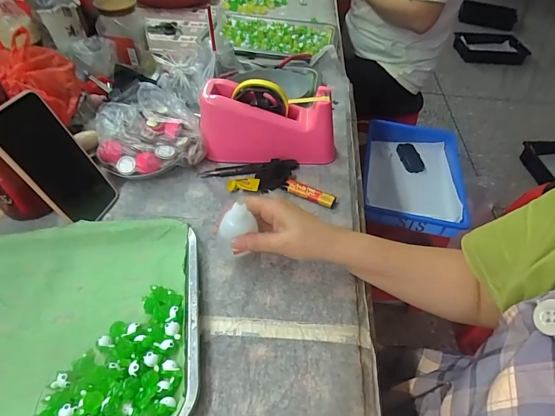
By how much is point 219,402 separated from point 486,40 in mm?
2610

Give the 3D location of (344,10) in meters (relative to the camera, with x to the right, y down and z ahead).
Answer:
(0.208, -0.611, 1.093)

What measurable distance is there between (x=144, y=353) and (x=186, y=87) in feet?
1.517

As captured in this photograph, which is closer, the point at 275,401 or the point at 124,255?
the point at 275,401

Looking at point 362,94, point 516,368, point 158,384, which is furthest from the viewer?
point 362,94

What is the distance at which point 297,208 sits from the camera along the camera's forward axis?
0.384 metres

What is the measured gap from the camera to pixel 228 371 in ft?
1.149

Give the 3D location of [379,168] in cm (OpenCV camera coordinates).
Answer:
(27.4, -10.5, 94.3)

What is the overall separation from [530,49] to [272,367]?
9.043 feet

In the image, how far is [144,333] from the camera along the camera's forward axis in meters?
0.364

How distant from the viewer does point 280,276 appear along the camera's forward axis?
1.376 ft

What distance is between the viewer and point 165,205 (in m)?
0.489

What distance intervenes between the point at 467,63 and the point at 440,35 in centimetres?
144.9

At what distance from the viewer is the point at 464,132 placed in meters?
1.719

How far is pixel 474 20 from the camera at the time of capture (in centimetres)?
215.1

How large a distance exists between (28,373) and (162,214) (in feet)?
0.717

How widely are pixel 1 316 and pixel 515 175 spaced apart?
5.967 ft

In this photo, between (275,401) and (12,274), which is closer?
(275,401)

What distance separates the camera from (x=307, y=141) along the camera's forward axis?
524mm

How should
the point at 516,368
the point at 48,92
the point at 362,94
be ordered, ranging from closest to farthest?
1. the point at 516,368
2. the point at 48,92
3. the point at 362,94

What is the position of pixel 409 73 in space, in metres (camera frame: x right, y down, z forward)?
(0.387, -0.394, 1.029)

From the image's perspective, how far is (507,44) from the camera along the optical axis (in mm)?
2204

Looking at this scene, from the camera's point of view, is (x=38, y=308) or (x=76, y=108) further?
(x=76, y=108)
